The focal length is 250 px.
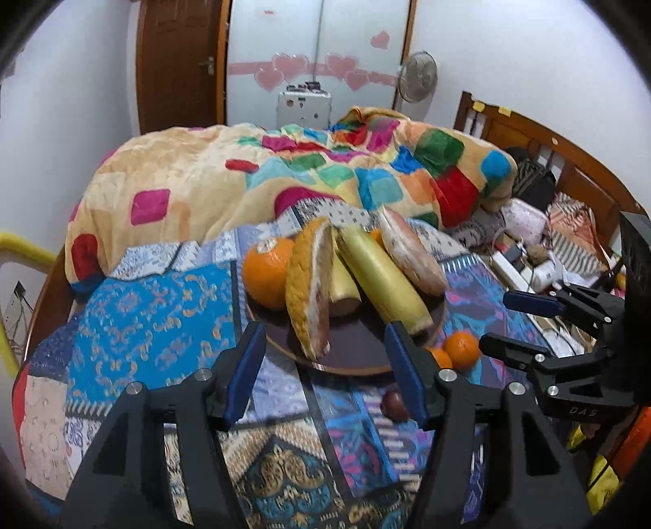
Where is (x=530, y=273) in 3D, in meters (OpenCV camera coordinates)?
(0.568, 0.031, 0.523)

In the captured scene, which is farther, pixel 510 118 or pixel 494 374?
pixel 510 118

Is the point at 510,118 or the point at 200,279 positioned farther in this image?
the point at 510,118

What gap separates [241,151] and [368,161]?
36.2 cm

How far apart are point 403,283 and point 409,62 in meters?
1.768

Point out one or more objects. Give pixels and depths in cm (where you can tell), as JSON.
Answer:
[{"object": "patchwork bedsheet", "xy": [154, 309], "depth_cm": 21.1}, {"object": "wooden headboard", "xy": [541, 150]}, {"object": "standing fan", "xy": [416, 77], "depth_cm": 128.8}, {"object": "dark wooden door", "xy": [178, 65]}]

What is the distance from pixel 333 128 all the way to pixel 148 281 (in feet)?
3.544

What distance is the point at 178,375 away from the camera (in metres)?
0.165

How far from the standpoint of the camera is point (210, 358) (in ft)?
0.601

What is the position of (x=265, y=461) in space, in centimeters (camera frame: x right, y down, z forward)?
(-4.1, 13.5, 12.5)

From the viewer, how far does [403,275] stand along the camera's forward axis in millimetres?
205

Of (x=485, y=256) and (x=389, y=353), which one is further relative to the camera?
(x=485, y=256)

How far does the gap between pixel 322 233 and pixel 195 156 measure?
0.607 meters

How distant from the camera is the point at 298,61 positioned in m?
1.447

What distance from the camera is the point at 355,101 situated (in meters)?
1.781

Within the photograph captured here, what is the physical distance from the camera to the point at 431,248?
31.6 cm

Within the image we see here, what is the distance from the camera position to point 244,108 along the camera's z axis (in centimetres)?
158.6

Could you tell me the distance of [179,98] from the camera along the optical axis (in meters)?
1.704
